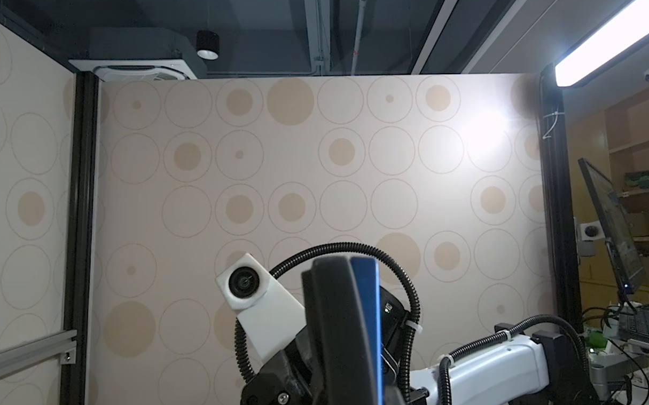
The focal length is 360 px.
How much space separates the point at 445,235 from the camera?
2.520ft

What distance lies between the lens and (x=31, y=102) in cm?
69.8

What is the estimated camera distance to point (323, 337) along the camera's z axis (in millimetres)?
75

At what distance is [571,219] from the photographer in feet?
2.40

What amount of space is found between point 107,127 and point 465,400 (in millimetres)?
845

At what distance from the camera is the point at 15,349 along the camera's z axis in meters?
0.62

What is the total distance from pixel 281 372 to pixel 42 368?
0.69m

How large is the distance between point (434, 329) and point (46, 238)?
0.78m

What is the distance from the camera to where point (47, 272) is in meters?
0.72

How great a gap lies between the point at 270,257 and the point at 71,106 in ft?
1.66

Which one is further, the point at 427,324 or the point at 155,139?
the point at 155,139

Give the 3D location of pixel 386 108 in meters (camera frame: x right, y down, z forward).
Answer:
(0.144, -0.198, 0.800)

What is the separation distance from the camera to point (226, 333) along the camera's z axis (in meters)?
0.77

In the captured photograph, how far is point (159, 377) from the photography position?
2.499ft

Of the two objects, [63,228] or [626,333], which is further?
[63,228]

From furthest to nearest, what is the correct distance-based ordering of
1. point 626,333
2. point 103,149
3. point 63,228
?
1. point 103,149
2. point 63,228
3. point 626,333

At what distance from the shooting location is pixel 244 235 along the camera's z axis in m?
0.79

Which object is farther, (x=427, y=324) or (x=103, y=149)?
(x=103, y=149)

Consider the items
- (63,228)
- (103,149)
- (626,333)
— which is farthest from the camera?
(103,149)

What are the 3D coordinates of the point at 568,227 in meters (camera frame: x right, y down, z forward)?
(0.526, 0.050, 0.729)

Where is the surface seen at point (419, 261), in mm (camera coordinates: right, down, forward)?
(208, 121, 765)

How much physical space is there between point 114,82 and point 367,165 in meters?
0.58

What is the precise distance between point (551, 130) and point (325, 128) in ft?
1.64
